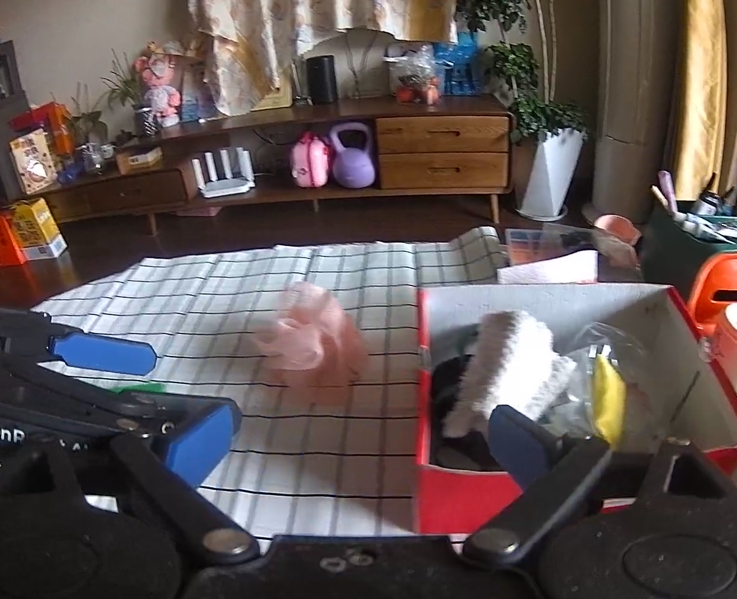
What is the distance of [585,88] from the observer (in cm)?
152.7

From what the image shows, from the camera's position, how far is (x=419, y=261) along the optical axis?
2.191ft

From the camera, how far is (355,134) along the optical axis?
1668 millimetres

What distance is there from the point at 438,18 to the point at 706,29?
98.5 cm

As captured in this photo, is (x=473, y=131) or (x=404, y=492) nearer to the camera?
(x=404, y=492)

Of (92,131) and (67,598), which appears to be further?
(92,131)

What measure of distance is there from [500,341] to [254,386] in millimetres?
275

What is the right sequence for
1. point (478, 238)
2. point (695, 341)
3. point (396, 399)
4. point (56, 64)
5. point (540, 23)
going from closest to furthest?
point (695, 341), point (396, 399), point (478, 238), point (540, 23), point (56, 64)

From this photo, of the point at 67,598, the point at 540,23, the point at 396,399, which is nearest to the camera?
the point at 67,598

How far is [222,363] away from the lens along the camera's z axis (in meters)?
0.52

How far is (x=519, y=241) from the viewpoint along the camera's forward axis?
617 mm

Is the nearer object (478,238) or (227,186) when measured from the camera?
(478,238)

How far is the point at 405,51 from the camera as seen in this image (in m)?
1.63

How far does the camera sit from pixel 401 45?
1637 mm

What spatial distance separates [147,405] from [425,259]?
0.57 meters

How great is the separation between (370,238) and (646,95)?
3.894ft

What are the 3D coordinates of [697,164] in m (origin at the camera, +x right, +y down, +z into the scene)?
(1.109, -0.457, 1.192)

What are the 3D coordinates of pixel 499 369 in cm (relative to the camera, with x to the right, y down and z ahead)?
(9.3, 4.9, 31.3)

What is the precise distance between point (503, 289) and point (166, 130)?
74.03 inches

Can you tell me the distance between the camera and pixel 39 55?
169.3 cm

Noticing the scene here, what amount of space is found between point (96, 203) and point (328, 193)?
1125 mm

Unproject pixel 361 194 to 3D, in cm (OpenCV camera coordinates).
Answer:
(-2.6, -40.8, 173.9)

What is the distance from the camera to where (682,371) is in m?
0.36
